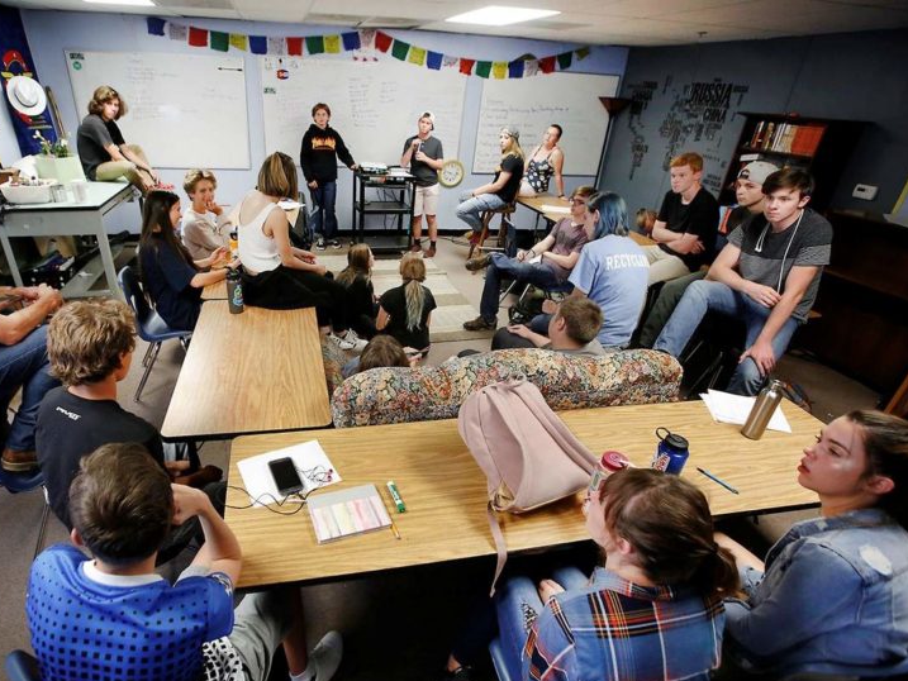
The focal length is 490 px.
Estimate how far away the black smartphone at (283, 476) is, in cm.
155.0
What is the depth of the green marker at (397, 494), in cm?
149.0
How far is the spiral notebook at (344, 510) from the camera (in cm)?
143.6
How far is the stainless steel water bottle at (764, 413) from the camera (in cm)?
185.0
